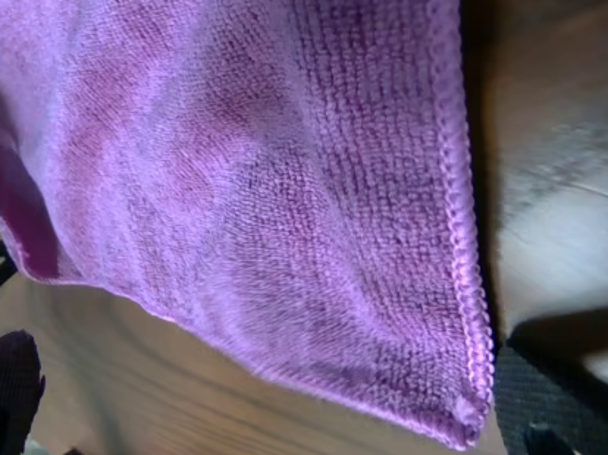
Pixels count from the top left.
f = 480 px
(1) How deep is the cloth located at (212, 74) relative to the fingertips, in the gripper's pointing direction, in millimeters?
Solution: roughly 49 mm
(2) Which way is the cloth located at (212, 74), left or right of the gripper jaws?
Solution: left
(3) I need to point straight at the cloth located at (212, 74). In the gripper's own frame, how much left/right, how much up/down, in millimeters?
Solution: 13 mm left / 49 mm up
